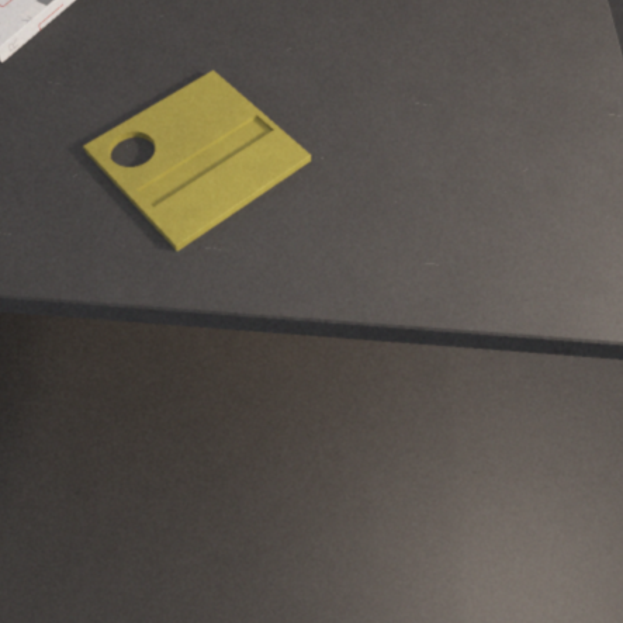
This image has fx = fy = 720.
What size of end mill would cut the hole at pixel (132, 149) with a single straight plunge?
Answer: approximately 4.3 cm
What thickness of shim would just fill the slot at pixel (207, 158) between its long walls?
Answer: approximately 2.6 cm
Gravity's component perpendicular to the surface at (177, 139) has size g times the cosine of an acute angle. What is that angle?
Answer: approximately 0°
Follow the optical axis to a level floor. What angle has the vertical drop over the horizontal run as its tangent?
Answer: approximately 62°
